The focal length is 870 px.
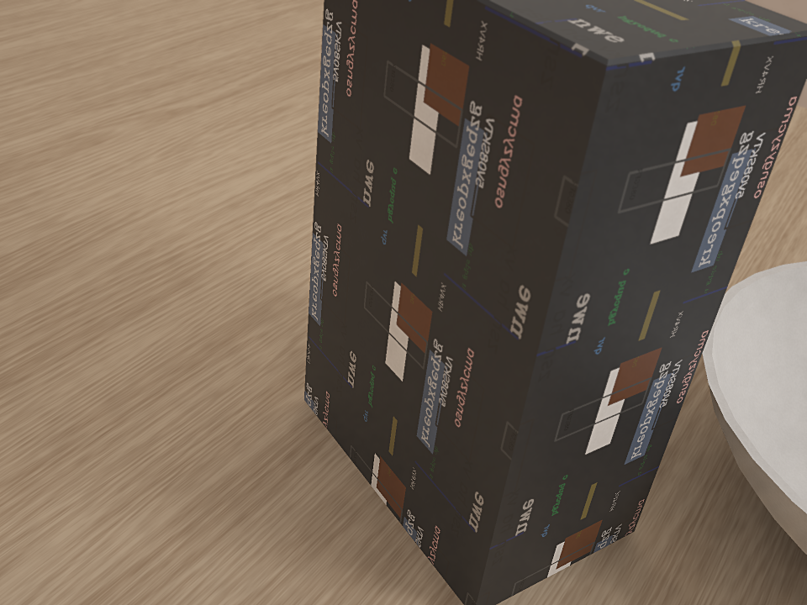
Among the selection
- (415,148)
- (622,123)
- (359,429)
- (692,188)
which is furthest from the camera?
(359,429)

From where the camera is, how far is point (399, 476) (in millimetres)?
252

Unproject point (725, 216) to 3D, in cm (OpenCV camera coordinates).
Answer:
(7.2, -1.9, 19.6)

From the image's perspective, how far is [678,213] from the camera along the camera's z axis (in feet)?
0.606

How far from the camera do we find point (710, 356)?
0.872ft

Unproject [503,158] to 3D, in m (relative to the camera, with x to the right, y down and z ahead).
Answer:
(0.020, -0.029, 0.177)

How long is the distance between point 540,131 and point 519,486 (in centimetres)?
8.9

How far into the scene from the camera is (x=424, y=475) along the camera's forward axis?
23.9cm

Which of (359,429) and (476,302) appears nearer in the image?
(476,302)

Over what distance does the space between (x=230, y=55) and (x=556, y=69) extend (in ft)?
1.455

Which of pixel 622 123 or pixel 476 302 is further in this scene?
pixel 476 302

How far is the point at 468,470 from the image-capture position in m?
0.219

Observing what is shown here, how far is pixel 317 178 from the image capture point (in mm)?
250

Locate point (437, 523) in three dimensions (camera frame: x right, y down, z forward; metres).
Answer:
(0.009, 0.061, 0.240)

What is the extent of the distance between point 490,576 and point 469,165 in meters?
0.109

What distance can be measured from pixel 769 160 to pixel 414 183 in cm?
8.0

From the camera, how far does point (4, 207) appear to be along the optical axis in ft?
1.256

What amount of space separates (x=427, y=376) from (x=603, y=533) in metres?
0.077

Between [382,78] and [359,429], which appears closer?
[382,78]

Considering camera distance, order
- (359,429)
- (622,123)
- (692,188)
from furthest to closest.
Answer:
(359,429) > (692,188) > (622,123)

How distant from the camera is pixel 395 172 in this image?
214mm

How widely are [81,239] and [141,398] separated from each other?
0.351ft

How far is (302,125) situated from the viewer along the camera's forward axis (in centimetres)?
48.5
